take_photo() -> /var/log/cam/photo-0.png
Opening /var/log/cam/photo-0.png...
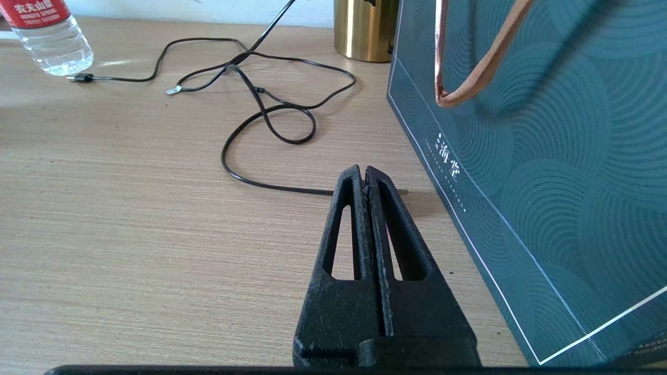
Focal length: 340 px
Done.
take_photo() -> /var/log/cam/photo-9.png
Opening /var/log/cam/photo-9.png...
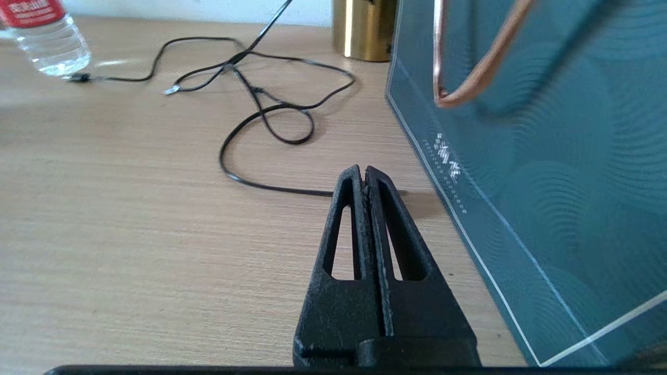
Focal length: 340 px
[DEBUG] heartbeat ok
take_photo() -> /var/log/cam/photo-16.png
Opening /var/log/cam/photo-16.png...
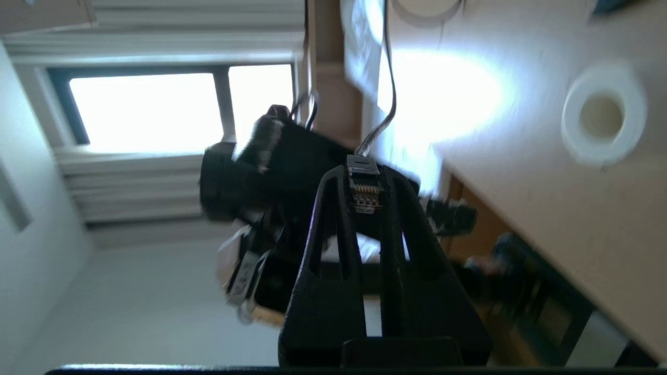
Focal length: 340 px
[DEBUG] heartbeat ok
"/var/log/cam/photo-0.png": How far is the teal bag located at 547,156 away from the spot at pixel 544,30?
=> I get 5.9 centimetres.
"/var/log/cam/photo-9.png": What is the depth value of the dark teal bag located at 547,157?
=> 15.9 centimetres from the camera.
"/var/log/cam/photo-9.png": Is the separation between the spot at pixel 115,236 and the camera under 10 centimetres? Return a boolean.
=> False
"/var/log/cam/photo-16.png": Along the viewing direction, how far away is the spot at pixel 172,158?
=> It's roughly 285.8 centimetres from the lens.
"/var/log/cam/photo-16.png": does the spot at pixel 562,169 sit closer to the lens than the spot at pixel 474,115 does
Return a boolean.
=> True
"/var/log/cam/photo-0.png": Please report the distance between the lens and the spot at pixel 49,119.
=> The camera is 35.6 centimetres from the spot at pixel 49,119.
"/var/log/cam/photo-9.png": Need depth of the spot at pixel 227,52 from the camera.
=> Estimated at 44.6 centimetres.
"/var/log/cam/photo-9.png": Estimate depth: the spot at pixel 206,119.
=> Depth: 35.1 centimetres.
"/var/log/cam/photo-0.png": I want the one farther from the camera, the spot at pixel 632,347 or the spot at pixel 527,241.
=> The spot at pixel 527,241, it's more distant.
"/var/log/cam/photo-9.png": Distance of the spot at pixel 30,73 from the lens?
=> 42.2 centimetres from the camera.
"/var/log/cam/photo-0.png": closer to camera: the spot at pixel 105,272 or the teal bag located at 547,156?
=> The teal bag located at 547,156 is the nearer one.
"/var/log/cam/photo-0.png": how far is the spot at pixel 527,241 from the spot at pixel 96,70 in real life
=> Looks like 51.1 centimetres.
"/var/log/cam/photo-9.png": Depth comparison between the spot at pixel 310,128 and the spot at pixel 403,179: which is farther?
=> That's the spot at pixel 310,128.
